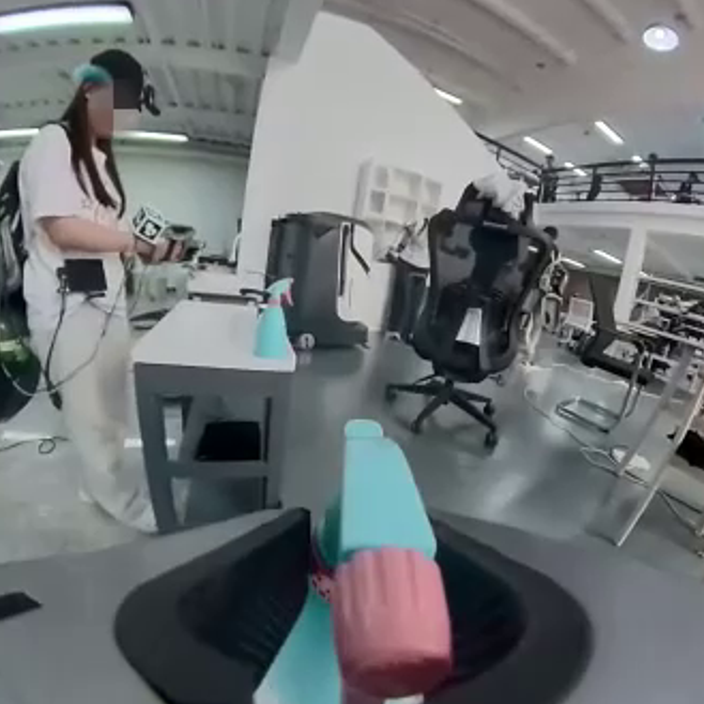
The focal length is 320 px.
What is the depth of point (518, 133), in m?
6.191
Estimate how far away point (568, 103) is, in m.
5.293
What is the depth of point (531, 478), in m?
1.348
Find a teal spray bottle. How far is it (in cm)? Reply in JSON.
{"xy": [272, 337], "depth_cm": 84.0}
